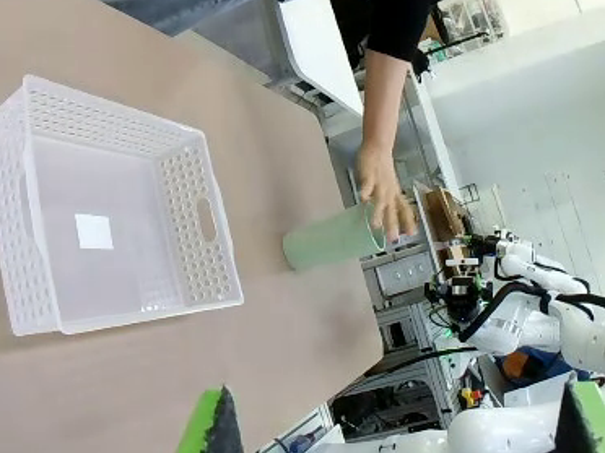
Looking through the camera, pixel [30, 64] is about 550 millimeters away.
In this photo, of pixel [169, 431] and pixel [534, 88], the one closer to the camera is pixel [169, 431].
Pixel [17, 161] sits 438 millimeters from the camera.
Pixel [56, 400] lies at roughly 467 millimeters from the camera.
